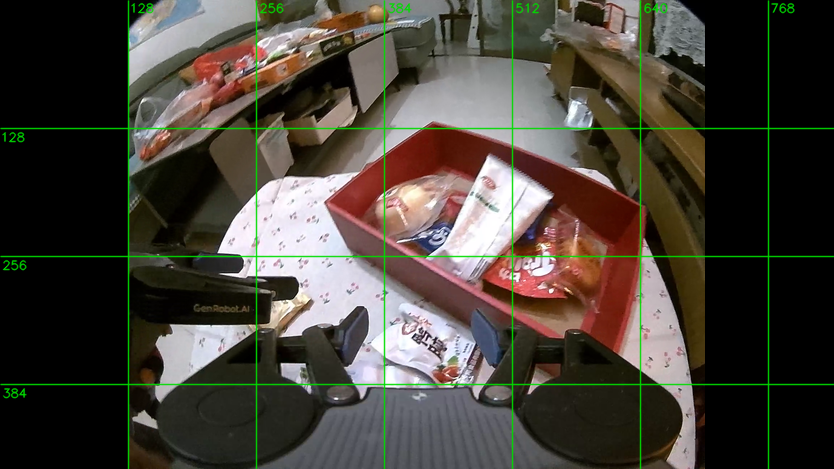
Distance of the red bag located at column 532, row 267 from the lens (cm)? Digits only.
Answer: 25
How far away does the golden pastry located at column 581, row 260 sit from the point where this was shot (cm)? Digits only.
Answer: 22
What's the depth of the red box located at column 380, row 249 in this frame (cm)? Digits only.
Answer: 24
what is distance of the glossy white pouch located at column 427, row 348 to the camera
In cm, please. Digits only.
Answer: 21
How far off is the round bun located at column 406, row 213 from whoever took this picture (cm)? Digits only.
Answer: 25
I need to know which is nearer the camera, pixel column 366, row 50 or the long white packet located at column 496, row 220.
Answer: long white packet located at column 496, row 220
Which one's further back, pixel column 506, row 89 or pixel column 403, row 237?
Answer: pixel column 506, row 89
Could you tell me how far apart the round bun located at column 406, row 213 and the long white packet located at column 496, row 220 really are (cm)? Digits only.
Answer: 8
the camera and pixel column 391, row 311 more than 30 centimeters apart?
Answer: No
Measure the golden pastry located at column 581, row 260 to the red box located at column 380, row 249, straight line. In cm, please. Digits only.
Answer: 19
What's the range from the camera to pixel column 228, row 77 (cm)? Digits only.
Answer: 57
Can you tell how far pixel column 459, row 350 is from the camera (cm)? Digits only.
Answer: 23
